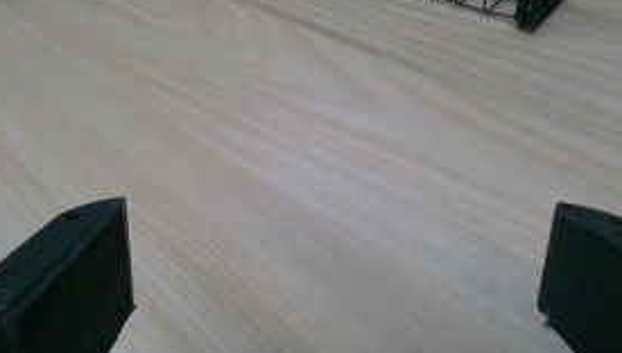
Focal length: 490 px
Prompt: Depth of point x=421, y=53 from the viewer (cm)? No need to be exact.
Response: 20 cm.

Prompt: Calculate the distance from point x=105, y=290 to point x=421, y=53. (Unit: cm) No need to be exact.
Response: 16 cm.

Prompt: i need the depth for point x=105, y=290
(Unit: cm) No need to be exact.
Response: 8 cm.

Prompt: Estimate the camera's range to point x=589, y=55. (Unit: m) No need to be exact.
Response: 0.19 m.

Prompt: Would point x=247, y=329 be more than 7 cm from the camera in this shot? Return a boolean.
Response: True

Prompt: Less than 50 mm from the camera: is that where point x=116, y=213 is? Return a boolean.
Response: False

